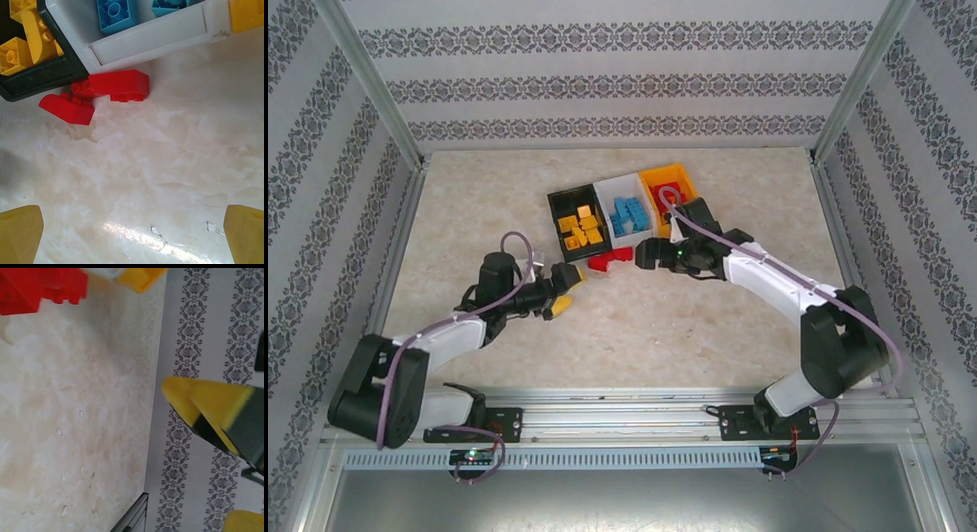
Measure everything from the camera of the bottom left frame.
fingertips to the red legos at [19, 288] along approach axis (metres)	0.098
required lateral move for the red legos at [19, 288]	left
Own-frame vertical end effector shift toward the red legos at [19, 288]	up
